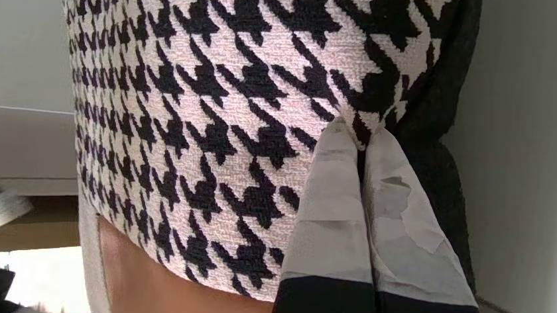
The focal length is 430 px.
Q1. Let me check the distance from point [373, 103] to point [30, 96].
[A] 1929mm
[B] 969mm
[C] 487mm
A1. C

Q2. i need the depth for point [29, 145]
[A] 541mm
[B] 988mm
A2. A

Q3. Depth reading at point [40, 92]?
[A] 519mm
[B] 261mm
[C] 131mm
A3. A

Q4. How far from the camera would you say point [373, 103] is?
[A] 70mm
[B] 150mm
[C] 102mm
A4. B

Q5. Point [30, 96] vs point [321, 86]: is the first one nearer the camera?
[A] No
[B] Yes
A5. A

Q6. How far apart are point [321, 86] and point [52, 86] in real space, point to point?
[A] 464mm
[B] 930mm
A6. A

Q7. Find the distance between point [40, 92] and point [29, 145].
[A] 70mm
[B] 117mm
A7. A

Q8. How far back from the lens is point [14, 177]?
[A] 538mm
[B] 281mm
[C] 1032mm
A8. A

